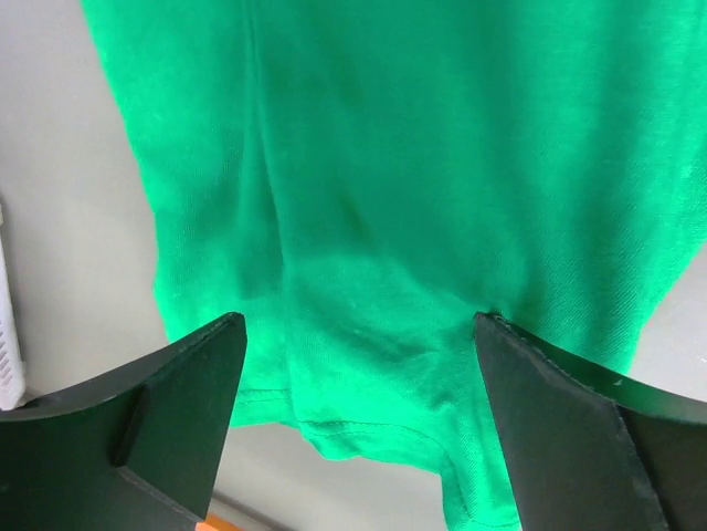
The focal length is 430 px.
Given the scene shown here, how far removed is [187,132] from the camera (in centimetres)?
13.4

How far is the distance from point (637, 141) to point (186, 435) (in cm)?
12.3

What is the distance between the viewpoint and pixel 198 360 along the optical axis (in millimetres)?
107

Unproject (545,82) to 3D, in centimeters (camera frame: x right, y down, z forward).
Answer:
(4.1, -4.1, 9.5)

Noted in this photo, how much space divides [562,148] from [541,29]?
28mm

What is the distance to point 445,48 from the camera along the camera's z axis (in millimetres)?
98

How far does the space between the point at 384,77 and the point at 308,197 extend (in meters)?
0.043

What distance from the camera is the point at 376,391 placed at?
0.172 meters

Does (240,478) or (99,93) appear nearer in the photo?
(99,93)

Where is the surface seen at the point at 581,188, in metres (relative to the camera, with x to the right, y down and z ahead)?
(0.055, -0.019, 0.107)

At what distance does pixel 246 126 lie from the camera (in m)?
0.126

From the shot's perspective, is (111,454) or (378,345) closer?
(111,454)

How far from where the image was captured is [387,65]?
103 millimetres

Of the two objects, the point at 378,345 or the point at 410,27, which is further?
the point at 378,345

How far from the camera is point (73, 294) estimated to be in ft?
0.680

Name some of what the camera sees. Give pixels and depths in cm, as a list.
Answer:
- shirt (420, 166): 11.7 cm

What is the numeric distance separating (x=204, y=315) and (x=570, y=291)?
0.139 metres

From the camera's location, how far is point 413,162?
11.6cm
